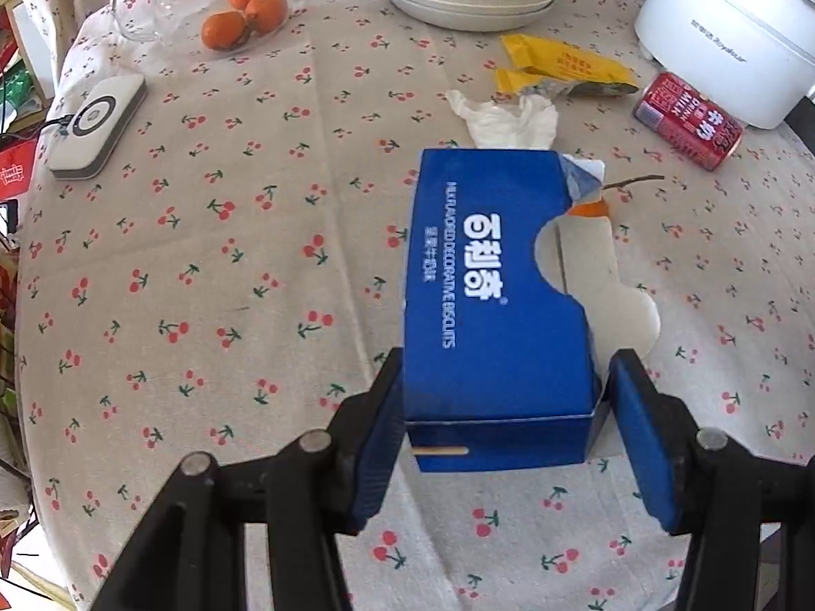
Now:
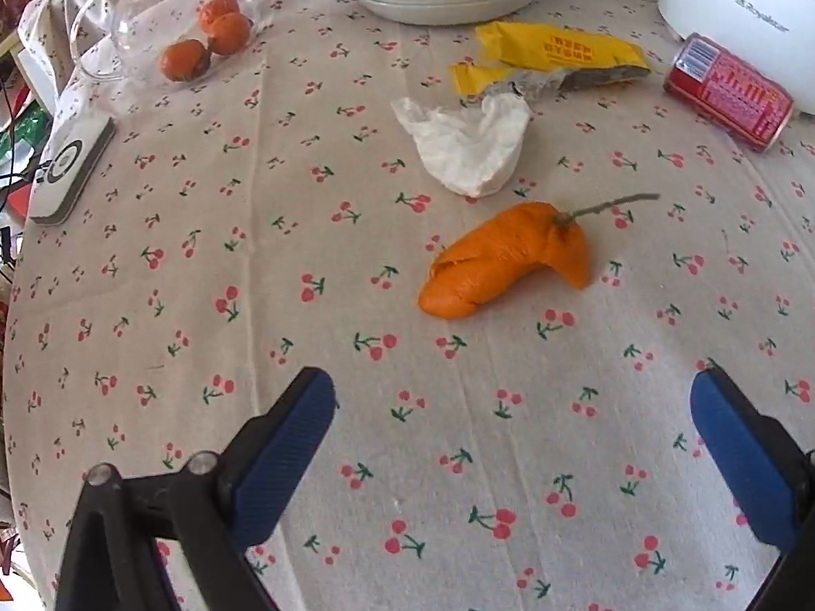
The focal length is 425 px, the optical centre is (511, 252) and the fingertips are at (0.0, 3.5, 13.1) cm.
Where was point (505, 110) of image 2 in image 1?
[538, 108]
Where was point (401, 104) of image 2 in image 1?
[453, 94]
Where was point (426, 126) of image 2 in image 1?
[485, 115]
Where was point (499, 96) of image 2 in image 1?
[531, 97]
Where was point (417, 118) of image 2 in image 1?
[470, 107]
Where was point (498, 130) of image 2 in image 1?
[535, 123]
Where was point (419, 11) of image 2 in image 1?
[448, 16]
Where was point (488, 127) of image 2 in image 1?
[527, 120]
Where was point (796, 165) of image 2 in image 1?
[743, 166]
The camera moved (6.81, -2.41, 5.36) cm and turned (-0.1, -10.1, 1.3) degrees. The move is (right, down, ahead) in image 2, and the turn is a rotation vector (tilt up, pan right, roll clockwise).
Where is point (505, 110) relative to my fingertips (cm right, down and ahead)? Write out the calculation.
In image 1: (538, 108)
Lens distortion: small
Corrected for the turn = (538, 108) rotated by (0.1, 10.1, -1.3) degrees = (611, 102)
Shift in x = 611 − 505 = 106 px
Pixels from centre = 611 − 511 = 100 px
Depth = (focal length × move right − pixels from centre × move ahead) / shift = (425 × 6.81 − 100 × 5.36) / 106 = (2894.25 − 536) / 106 = 2358.25 / 106 = 22.2 cm
Right of the camera ≈ -0.3 cm
Down from the camera ≈ -7.7 cm
Offset = (right, down, depth) − fingertips = (-0.3, -7.7, 22.2) − (0.0, 3.5, 13.1) = (-0.3, -11.2, 9.1) cm
Between the fingers? no
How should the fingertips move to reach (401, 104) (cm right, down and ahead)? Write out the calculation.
In image 1: (453, 94)
Lens distortion: small
Corrected for the turn = (453, 94) rotated by (0.1, 10.1, -1.3) degrees = (525, 95)
Shift in x = 525 − 401 = 124 px
Pixels from centre = 525 − 511 = 14 px
Depth = (focal length × move right − pixels from centre × move ahead) / shift = (425 × 6.81 − 14 × 5.36) / 124 = (2894.25 − 75.04) / 124 = 2819.21 / 124 = 22.7 cm
Right of the camera ≈ -6.3 cm
Down from the camera ≈ -8.5 cm
Offset = (right, down, depth) − fingertips = (-6.3, -8.5, 22.7) − (0.0, 3.5, 13.1) = (-6.3, -12.0, 9.6) cm
Between the fingers? no
